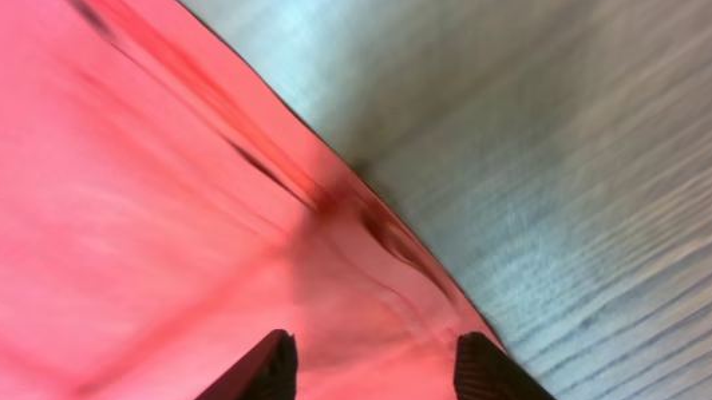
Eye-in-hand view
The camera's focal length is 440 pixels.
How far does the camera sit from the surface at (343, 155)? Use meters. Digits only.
0.146
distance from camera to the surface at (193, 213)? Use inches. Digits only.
6.2
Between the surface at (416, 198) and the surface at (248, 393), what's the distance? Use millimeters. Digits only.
97
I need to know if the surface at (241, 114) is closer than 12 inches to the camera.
yes
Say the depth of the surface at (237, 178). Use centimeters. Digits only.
15.2
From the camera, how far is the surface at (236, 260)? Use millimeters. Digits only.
162
